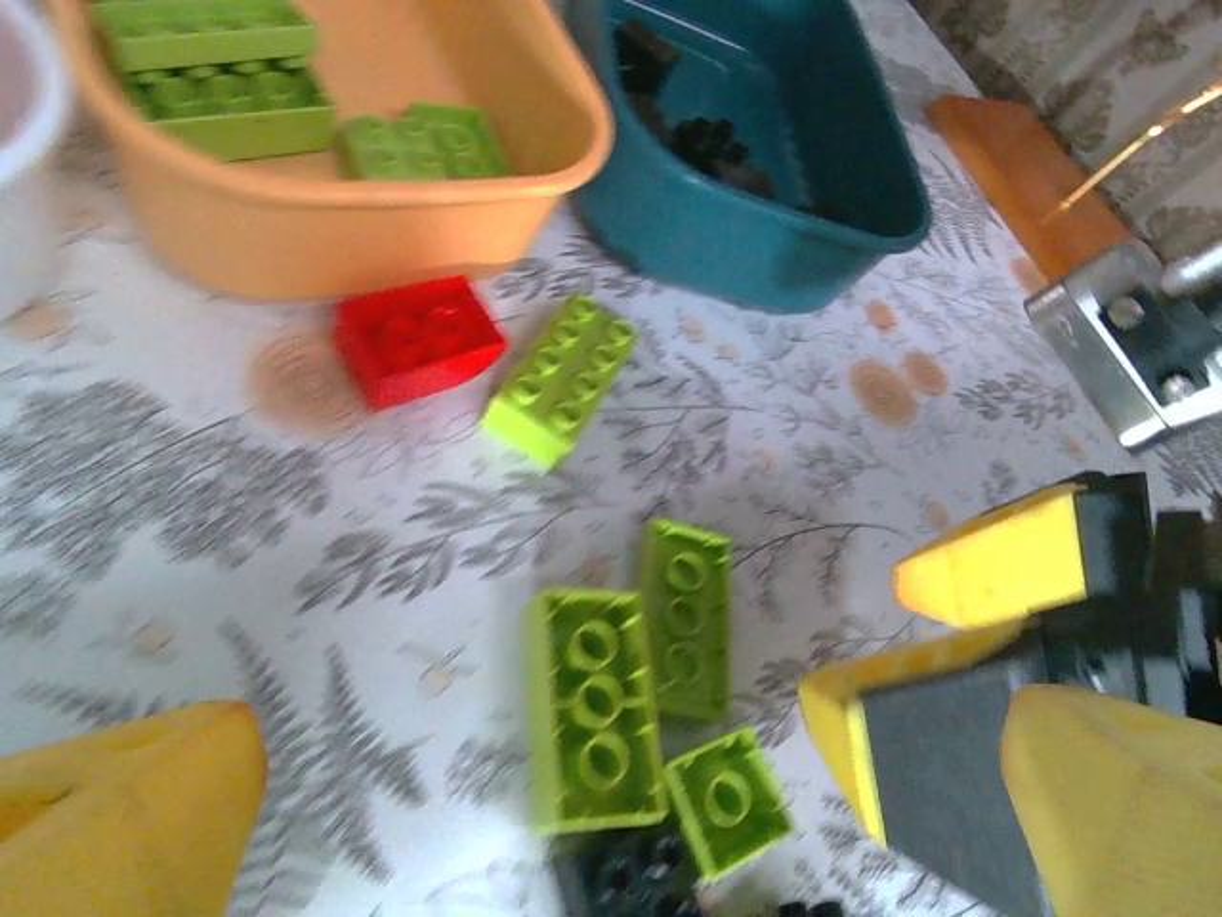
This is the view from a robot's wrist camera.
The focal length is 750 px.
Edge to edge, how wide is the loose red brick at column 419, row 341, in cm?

I'd say 3.6 cm.

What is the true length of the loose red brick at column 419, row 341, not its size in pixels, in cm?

About 5.1 cm.

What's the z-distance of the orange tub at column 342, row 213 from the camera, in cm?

The orange tub at column 342, row 213 sits about 20.9 cm away.

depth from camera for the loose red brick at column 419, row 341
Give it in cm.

It's 24.3 cm away.

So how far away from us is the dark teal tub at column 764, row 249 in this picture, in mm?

Around 308 mm.

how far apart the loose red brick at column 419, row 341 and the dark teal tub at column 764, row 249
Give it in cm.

About 15.0 cm apart.

